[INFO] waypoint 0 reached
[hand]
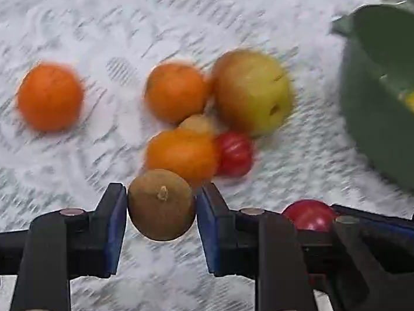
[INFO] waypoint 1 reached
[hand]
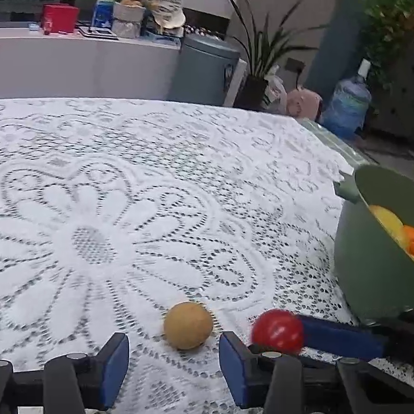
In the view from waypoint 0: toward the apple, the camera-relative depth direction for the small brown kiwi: farther
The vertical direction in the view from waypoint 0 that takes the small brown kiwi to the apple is up.
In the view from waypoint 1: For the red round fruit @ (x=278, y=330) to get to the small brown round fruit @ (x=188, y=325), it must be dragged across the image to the left.
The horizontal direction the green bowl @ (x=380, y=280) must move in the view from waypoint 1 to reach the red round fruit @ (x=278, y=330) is left.
